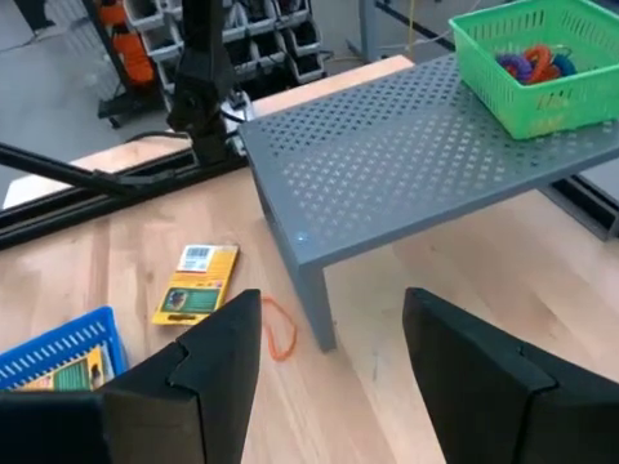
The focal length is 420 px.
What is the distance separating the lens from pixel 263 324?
0.425 meters

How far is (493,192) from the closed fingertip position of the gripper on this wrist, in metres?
0.245

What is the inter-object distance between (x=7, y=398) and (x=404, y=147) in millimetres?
361

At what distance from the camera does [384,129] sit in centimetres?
39.1

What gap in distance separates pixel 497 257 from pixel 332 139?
0.211 metres

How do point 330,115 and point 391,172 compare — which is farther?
point 330,115

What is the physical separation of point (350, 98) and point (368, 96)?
0.061 feet

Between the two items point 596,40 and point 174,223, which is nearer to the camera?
point 596,40

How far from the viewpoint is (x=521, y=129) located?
0.342m

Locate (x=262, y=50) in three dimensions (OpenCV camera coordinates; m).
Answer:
(-0.241, -0.917, 2.098)

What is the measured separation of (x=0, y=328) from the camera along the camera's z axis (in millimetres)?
476

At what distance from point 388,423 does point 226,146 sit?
423 mm

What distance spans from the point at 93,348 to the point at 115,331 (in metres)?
0.032

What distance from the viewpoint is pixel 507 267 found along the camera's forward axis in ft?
1.400

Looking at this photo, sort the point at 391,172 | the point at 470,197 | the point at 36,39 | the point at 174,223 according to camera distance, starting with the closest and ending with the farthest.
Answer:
the point at 470,197 → the point at 391,172 → the point at 174,223 → the point at 36,39

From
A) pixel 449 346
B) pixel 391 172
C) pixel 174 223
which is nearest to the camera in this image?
pixel 449 346

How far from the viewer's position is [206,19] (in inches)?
18.44

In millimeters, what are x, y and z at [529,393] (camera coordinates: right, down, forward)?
(31, 23, 59)

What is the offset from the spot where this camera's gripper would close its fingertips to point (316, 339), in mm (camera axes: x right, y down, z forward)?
(1, 85, 292)

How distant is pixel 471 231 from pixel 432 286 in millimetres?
88

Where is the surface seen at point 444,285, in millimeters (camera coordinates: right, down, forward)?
(134, 54, 423)

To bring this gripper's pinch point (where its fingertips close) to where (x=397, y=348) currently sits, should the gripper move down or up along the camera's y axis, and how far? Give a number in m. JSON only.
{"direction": "down", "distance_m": 0.088}

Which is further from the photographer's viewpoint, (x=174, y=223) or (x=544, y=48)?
(x=174, y=223)

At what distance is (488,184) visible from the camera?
0.318m

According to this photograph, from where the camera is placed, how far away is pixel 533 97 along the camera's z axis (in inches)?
12.49

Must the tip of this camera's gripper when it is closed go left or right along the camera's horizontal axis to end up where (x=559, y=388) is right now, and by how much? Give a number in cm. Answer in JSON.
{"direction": "right", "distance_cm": 2.9}

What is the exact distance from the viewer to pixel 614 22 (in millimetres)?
346
